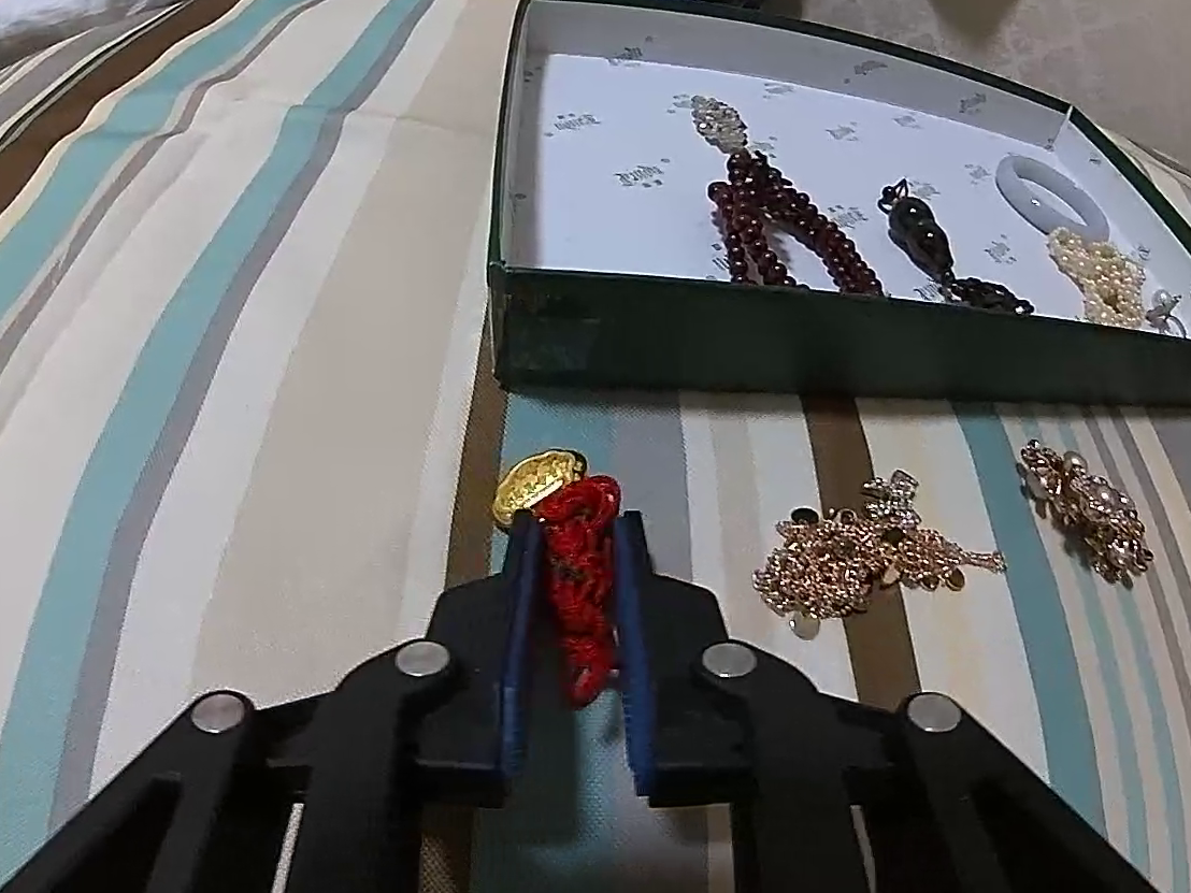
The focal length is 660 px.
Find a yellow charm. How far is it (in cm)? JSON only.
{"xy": [551, 470], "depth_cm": 13.6}
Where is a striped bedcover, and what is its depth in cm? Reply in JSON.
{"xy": [127, 406], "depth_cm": 13.9}
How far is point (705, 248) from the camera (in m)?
0.200
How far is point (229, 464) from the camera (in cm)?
13.3
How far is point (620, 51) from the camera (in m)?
0.293
